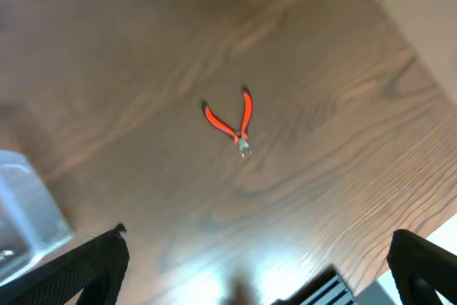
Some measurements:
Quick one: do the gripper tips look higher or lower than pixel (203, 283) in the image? higher
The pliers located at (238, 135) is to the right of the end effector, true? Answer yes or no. no
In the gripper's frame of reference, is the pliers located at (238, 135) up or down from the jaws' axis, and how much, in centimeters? down 9.5
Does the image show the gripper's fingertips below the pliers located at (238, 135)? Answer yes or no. yes
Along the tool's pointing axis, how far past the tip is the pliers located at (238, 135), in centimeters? 35.3
